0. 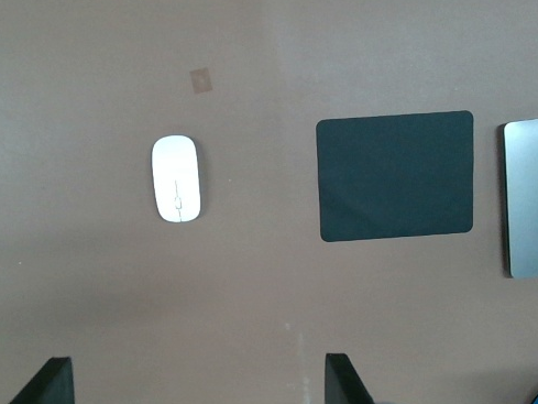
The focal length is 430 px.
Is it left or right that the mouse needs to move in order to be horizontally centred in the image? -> right
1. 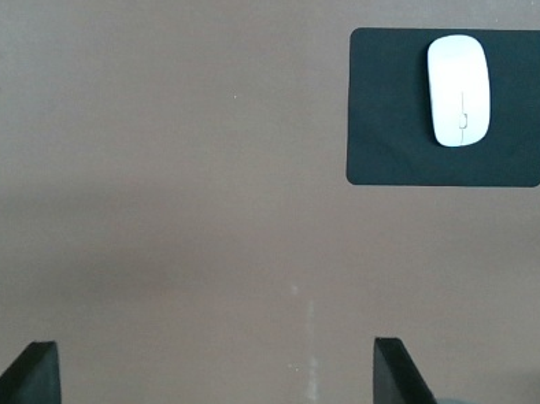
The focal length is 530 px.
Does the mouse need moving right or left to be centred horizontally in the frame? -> left
